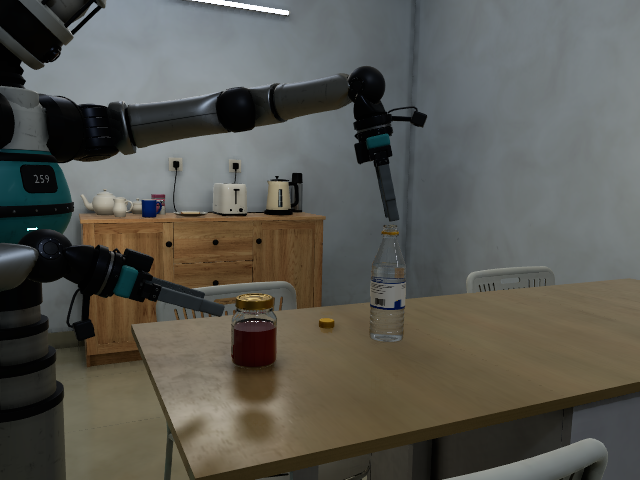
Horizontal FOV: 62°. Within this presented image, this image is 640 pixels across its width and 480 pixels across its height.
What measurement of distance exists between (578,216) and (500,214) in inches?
21.51

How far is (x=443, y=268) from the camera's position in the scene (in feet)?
12.26

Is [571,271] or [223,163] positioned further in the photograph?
[223,163]

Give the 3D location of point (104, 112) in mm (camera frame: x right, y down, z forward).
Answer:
(-410, -243, 1021)

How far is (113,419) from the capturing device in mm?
2286

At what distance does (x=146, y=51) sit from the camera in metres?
3.20

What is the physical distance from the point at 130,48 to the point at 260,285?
7.764 feet

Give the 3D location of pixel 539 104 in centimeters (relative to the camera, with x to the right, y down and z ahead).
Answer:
(120.1, -74.2, 293.7)

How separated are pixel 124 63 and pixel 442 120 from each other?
2077mm

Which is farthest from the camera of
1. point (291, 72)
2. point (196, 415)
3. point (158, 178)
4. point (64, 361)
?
point (291, 72)

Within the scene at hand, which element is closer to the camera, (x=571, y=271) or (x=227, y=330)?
(x=227, y=330)

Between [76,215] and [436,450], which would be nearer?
[436,450]

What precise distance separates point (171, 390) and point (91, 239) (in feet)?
7.51

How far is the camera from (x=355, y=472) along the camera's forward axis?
3.711 feet

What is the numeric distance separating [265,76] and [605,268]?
2.31 meters

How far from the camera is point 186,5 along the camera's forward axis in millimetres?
3264

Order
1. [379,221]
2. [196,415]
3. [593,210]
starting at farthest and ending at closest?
[379,221], [593,210], [196,415]

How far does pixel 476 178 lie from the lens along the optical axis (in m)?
3.41

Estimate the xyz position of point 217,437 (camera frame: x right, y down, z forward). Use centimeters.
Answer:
(-11.7, 22.6, 61.5)

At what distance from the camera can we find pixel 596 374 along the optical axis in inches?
33.13

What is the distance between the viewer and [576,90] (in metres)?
2.72

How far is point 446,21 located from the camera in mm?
3626

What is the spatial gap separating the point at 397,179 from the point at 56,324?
2.50 meters
